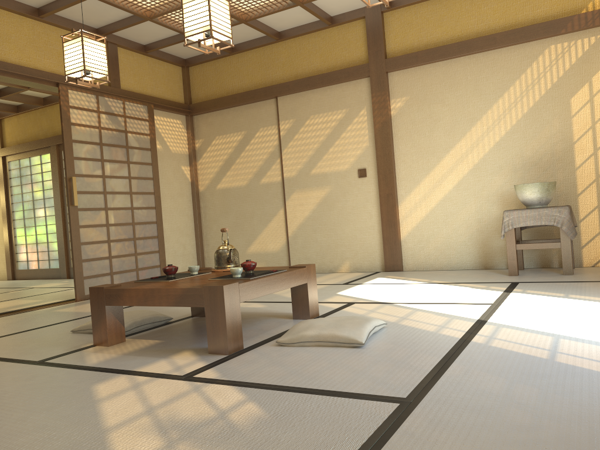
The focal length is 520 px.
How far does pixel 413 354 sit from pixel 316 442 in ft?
3.15

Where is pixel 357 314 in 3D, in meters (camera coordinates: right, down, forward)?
(0.37, 0.59, 3.40)

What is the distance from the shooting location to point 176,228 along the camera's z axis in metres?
6.88

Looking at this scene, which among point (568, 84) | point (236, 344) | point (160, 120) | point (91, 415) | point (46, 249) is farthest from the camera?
point (46, 249)

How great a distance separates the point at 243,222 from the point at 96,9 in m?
3.00

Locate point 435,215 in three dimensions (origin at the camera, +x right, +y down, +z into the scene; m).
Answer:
(1.46, -0.10, 5.64)

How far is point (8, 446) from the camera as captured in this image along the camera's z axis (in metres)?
1.65

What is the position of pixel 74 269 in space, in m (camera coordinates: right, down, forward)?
(-2.33, 0.46, 5.37)

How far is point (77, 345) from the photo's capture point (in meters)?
3.13

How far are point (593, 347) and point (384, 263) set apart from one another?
3640mm

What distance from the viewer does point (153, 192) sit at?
641 cm

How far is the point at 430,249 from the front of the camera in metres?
5.68

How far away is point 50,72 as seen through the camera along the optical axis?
5307mm

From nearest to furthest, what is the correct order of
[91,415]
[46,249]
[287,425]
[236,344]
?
[287,425] < [91,415] < [236,344] < [46,249]

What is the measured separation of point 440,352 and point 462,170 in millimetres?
3504

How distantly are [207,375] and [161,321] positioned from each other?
1.46 meters

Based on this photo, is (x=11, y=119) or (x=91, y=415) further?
(x=11, y=119)

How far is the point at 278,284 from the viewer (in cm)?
304

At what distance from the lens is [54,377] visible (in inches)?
95.9

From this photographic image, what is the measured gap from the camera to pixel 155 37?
626 cm

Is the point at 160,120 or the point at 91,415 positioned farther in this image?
the point at 160,120

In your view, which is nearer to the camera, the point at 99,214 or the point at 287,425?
the point at 287,425

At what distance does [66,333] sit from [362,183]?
3613 millimetres
